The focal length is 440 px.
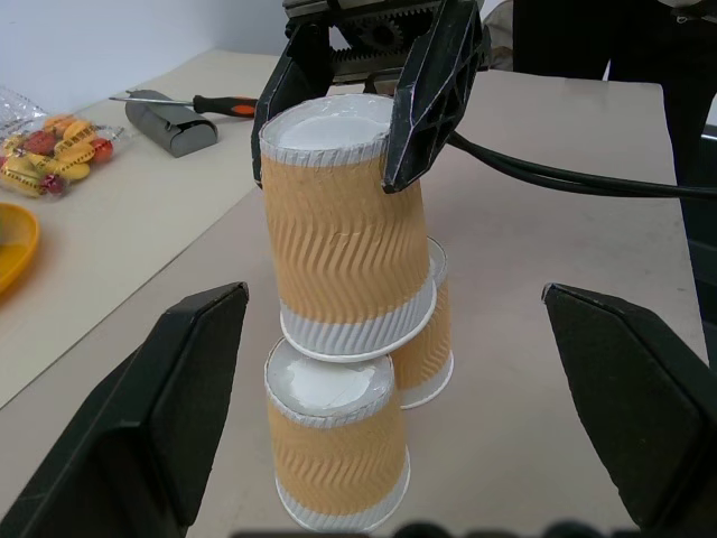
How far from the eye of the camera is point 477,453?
23.0 centimetres

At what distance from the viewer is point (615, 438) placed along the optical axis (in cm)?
7.5

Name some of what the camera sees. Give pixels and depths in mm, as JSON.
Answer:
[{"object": "screwdriver", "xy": [212, 103], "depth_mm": 569}]

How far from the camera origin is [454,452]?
231 millimetres

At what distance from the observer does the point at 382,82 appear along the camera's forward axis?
0.189 meters

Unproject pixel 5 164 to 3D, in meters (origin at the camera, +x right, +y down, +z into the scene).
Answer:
(-0.367, -0.112, 0.453)

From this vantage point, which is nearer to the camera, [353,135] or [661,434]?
[661,434]

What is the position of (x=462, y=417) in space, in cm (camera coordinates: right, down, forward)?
(5.8, 8.2, 24.7)

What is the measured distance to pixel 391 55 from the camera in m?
0.179

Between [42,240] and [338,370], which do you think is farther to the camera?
[42,240]

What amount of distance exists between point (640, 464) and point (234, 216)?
1.283 ft

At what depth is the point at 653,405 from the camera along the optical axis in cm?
6.6

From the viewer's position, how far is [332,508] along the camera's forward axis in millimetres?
192

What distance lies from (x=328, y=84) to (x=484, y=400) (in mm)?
189

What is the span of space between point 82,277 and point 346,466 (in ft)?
0.972

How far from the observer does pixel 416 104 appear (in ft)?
0.411

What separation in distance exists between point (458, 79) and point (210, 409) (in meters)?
0.120

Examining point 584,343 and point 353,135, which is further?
point 353,135
